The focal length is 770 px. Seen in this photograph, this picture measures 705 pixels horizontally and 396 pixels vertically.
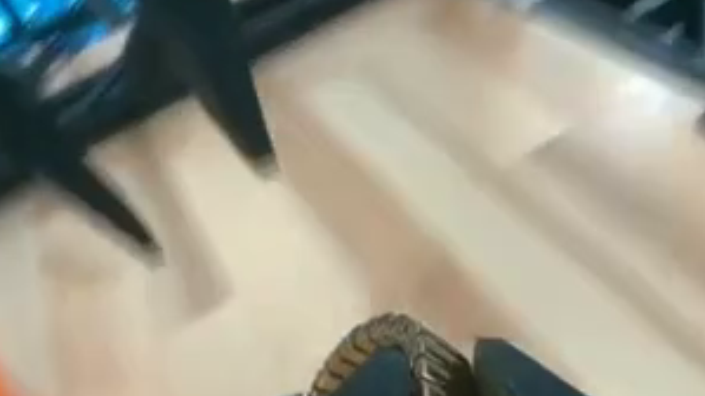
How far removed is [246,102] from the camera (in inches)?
6.33

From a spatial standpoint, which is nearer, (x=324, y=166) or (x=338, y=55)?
(x=324, y=166)

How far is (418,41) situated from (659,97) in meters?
0.167

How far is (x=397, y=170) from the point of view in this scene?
1.257 feet

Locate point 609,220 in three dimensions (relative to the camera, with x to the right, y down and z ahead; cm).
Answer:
(10.4, 0.9, 30.7)

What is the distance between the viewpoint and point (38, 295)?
406mm

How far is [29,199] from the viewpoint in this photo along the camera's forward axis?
49.2 cm

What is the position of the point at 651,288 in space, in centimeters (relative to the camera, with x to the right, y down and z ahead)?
(10.9, 3.3, 27.4)

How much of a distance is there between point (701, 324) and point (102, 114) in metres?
0.396

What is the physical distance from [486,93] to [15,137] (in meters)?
0.302

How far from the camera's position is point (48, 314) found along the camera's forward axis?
389 mm

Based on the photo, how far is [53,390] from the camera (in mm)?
344

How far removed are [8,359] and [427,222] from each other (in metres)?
0.215

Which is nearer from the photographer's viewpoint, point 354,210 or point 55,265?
point 354,210

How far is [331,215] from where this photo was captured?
37.2cm

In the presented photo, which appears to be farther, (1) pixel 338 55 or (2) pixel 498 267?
(1) pixel 338 55

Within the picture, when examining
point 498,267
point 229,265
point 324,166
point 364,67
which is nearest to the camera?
point 498,267

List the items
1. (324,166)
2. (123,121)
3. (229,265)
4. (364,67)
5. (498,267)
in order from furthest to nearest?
(123,121), (364,67), (324,166), (229,265), (498,267)

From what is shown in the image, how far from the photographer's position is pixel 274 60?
527mm

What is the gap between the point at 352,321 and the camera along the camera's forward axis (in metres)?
0.312

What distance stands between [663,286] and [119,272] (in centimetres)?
26.5

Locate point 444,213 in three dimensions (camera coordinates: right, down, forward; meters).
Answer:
(0.042, 0.007, 0.345)

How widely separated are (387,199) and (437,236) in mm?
41
